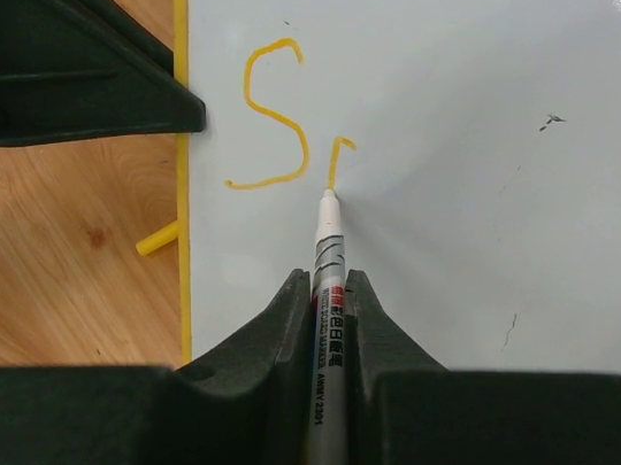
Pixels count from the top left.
The image puts pixel (102, 181) at a depth of 395 mm.
The z-distance from the camera to pixel (501, 176) is 162 mm.
Pixel (328, 302) lies at roughly 124 mm from the camera.
From the lens, pixel (453, 147) is about 164 mm away.
